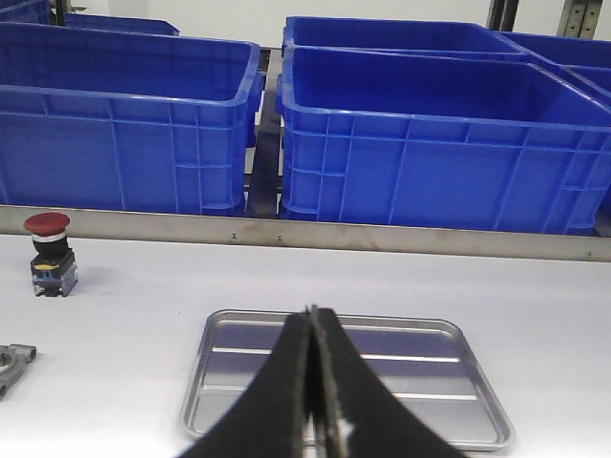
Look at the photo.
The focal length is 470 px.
Q1. Tell me the sideways offset of the tray at column 230, row 368 relative to the end effector. Measure in centimeters.
A1. Roughly 6.4 cm to the left for the tray at column 230, row 368.

Q2. How far forward of the tool tip is the tray at column 230, row 368, along the tool axis? Measure in centimeters.
A2. Estimated 22.2 cm.

Q3. Is the tray at column 230, row 368 higher or lower than the gripper's aim point in the wrist camera, and by what distance? Measure in centimeters.
A3. Go 18.1 cm down.

